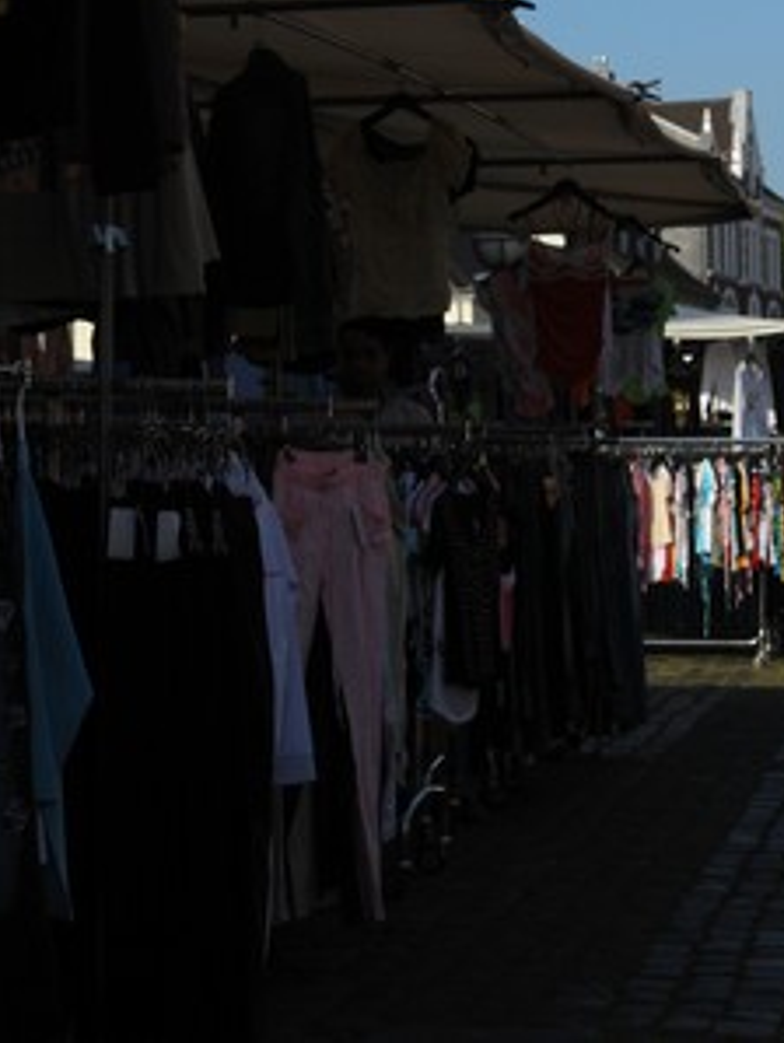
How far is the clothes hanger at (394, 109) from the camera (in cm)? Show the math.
Opposite edges: (360, 120), (432, 122)
Real size ≈ 29.1 cm
Size in the image = √((432 − 360)² + (122 − 120)²) = 72 px
Focal length ≈ 2760 px
Distance from the camera = focal length × real size ÷ size in the image = 2760 × 29.1 ÷ 72 = 1115.5 cm
